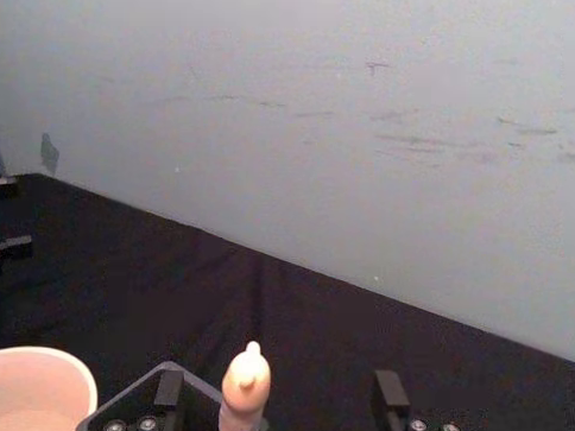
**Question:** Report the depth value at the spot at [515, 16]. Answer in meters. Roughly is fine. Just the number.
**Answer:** 0.33

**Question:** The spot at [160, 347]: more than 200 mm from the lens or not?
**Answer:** yes

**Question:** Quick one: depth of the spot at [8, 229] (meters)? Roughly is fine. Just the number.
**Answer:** 0.63

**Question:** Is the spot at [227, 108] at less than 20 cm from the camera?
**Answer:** no

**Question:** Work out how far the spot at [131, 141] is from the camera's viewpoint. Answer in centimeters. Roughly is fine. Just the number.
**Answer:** 64

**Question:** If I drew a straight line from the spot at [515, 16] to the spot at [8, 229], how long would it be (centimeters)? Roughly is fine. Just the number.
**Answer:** 64

